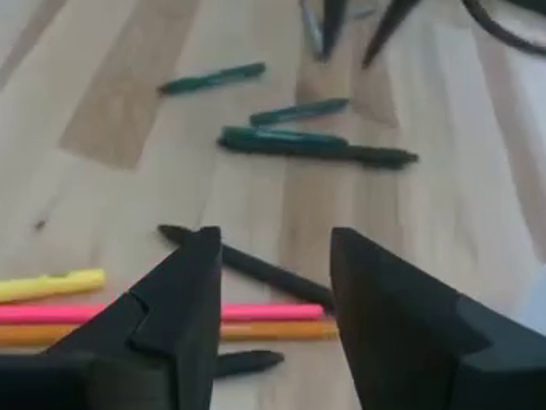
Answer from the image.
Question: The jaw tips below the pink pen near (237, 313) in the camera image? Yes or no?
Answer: No.

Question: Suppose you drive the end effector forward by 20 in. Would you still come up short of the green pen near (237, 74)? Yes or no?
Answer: No.

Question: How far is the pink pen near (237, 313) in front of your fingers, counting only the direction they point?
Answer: Looks like 11.1 cm.

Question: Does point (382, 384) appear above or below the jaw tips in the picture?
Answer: In the picture, point (382, 384) is below the jaw tips.

